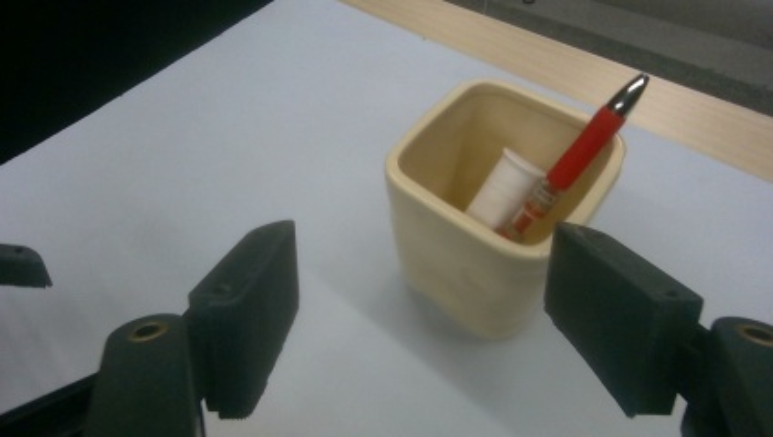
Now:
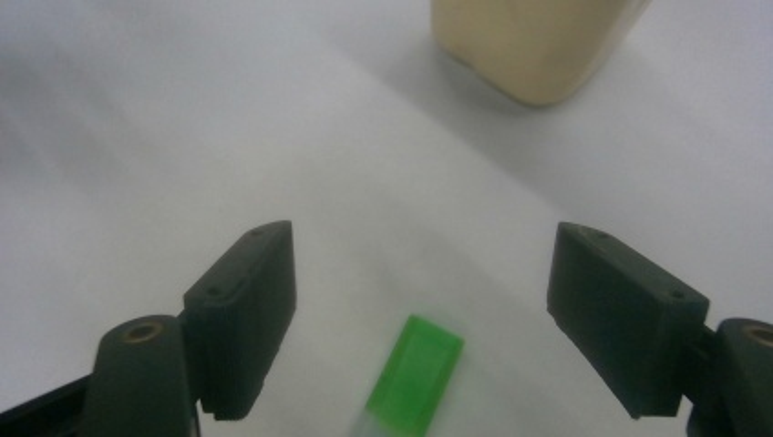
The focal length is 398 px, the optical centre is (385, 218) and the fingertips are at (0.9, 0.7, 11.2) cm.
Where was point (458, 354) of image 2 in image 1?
out of view
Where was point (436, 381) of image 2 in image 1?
out of view
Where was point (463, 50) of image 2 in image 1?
[428, 291]
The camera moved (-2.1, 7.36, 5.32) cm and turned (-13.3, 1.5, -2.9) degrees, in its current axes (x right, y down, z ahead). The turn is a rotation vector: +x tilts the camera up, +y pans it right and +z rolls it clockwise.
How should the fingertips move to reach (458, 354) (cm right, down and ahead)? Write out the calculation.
Same point in image 1: out of view, so can't triangulate
Depth ≈ 15.1 cm
Right of the camera = (x − centre x) × depth ÷ focal length = (458 − 385) × 15.1 ÷ 398 = 2.8 cm
Down from the camera = (y − centre y) × depth ÷ focal length = (354 − 218) × 15.1 ÷ 398 = 5.2 cm
From the fingertips = (right, down, depth) − fingertips = (2.8, 5.2, 15.1) − (0.9, 0.7, 11.2) = (1.9, 4.5, 3.9) cm
Would the fingertips close on that exact spot? no
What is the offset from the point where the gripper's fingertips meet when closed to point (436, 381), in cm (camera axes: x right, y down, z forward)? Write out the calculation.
Same point in image 1: out of view, so can't triangulate
Depth ≈ 14.6 cm
Right of the camera = (x − centre x) × depth ÷ focal length = (436 − 385) × 14.6 ÷ 398 = 1.9 cm
Down from the camera = (y − centre y) × depth ÷ focal length = (381 − 218) × 14.6 ÷ 398 = 6.0 cm
From the fingertips = (right, down, depth) − fingertips = (1.9, 6.0, 14.6) − (0.9, 0.7, 11.2) = (1.0, 5.3, 3.4) cm
Would the fingertips close on that exact spot? no
